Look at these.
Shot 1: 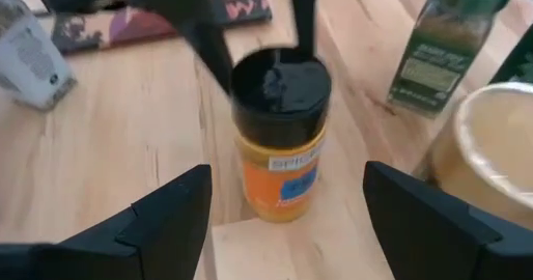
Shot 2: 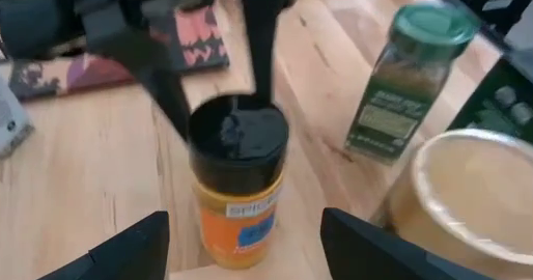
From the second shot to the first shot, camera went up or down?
down

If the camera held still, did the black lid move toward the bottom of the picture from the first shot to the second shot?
yes

